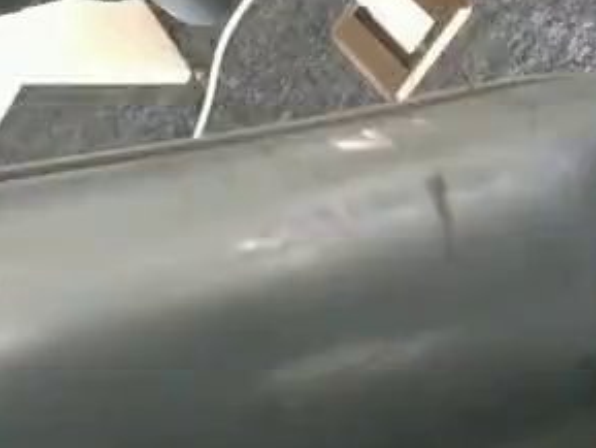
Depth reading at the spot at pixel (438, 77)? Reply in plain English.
It's about 791 millimetres away.

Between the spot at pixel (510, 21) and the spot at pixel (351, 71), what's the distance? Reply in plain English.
Approximately 160 millimetres.

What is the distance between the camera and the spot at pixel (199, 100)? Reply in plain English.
963 millimetres from the camera.

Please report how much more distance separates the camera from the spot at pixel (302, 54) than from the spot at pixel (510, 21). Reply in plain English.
I'd say 137 millimetres.

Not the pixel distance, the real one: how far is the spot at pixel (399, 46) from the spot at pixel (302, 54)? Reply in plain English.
Close to 116 millimetres.

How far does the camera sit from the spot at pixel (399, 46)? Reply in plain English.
Roughly 805 millimetres.

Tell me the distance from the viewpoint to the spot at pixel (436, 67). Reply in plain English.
About 796 millimetres from the camera.

